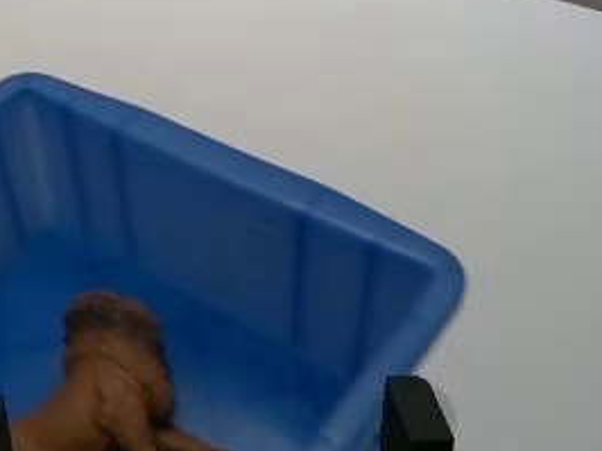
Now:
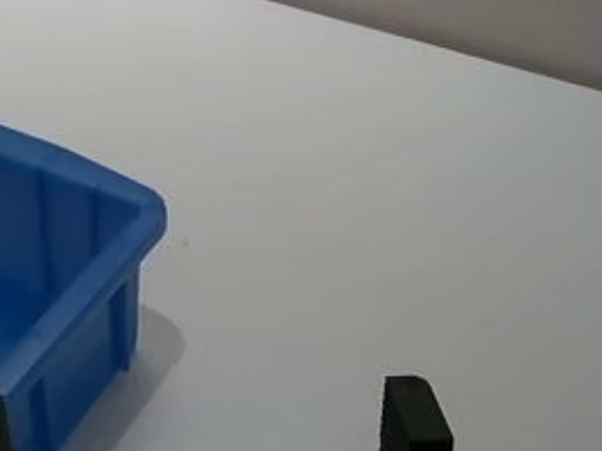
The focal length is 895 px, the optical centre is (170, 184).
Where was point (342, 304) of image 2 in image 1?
out of view
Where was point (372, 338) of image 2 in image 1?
out of view
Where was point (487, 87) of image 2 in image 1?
out of view
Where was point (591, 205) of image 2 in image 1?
out of view
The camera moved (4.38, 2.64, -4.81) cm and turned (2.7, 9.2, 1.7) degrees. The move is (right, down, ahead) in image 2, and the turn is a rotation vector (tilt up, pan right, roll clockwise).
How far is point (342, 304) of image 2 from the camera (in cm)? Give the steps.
Same point in image 1: out of view, so can't triangulate
Estimated depth ≈ 37.2 cm
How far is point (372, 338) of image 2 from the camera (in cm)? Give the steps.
Same point in image 1: out of view, so can't triangulate
Estimated depth ≈ 35.8 cm
